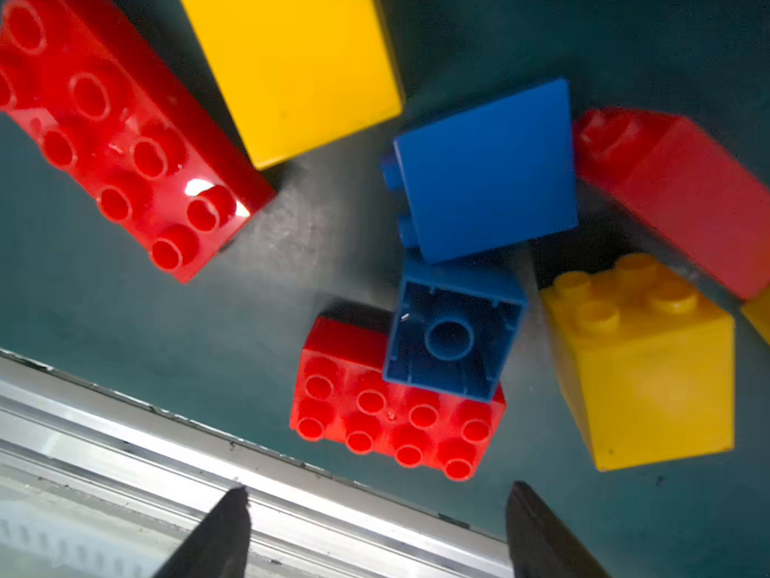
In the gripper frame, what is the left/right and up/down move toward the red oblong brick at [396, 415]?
1.0 centimetres right, 0.3 centimetres up.
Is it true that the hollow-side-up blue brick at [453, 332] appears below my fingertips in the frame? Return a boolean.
False.
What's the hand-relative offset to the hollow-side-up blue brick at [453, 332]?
2.5 centimetres right, 3.1 centimetres up, 2.8 centimetres forward.
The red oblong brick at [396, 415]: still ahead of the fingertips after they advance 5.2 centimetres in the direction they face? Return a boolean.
False
